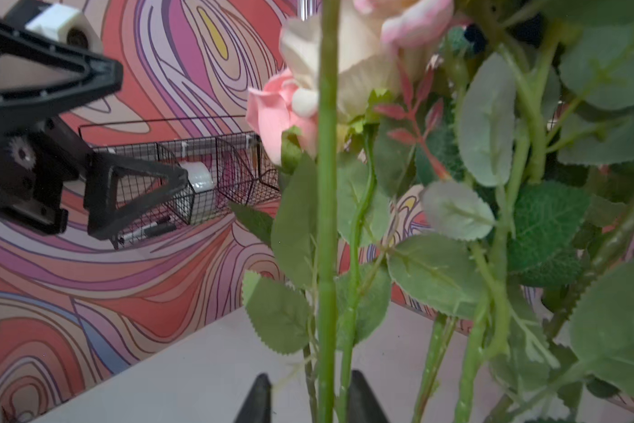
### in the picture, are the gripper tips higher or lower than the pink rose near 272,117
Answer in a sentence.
In the picture, the gripper tips appear lower than the pink rose near 272,117.

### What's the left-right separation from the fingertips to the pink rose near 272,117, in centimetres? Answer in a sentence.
With respect to the gripper tips, the lateral displacement of the pink rose near 272,117 is 2.2cm to the left.

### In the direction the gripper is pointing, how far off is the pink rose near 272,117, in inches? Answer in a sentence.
The approach-axis offset between the TCP and the pink rose near 272,117 is 4.8in.

